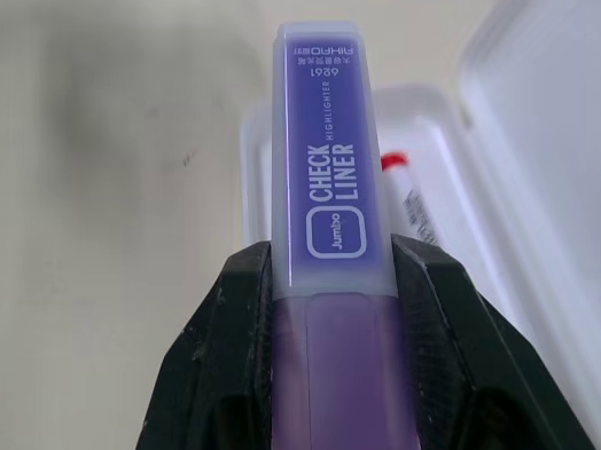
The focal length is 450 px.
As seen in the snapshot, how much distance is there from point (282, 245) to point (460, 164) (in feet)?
0.401

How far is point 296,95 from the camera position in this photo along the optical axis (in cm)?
10.5

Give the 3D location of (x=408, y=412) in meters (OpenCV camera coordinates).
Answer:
(0.019, 0.033, 0.080)

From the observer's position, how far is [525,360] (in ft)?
0.208

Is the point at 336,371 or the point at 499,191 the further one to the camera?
the point at 499,191

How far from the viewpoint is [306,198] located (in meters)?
0.094

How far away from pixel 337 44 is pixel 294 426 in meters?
0.088

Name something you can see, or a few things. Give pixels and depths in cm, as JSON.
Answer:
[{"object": "light purple highlighter", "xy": [328, 179], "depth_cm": 9.6}]

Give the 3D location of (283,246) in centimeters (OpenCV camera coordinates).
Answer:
(-0.3, 0.4, 9.1)

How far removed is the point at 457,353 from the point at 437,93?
0.575ft

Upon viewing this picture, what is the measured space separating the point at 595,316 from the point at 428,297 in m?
0.089

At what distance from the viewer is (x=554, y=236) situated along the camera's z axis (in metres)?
0.147

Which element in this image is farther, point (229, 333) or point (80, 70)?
point (80, 70)

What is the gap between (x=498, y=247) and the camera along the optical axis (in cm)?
16.6

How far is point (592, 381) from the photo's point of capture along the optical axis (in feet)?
0.452

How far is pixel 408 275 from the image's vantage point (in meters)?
0.087

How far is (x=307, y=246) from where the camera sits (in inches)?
3.54

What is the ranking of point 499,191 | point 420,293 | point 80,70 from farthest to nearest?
point 80,70
point 499,191
point 420,293
